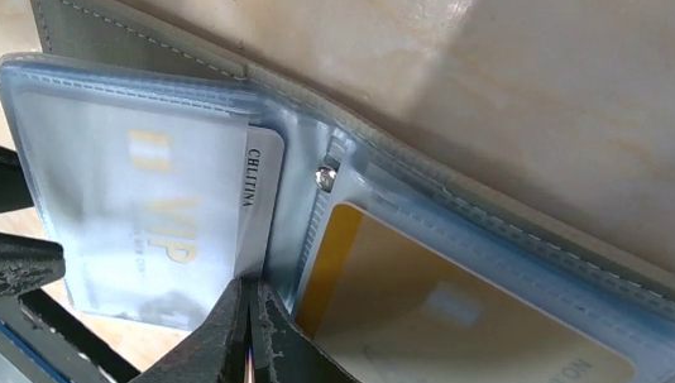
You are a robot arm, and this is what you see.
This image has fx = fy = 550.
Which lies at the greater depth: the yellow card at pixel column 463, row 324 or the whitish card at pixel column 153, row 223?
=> the whitish card
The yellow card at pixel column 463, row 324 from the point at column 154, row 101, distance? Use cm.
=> 7.2 centimeters
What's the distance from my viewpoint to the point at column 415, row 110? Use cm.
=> 9.6 centimeters
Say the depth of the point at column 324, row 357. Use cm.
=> 9.1 centimeters
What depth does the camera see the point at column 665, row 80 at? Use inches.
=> 3.0 inches
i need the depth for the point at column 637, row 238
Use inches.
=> 3.6 inches
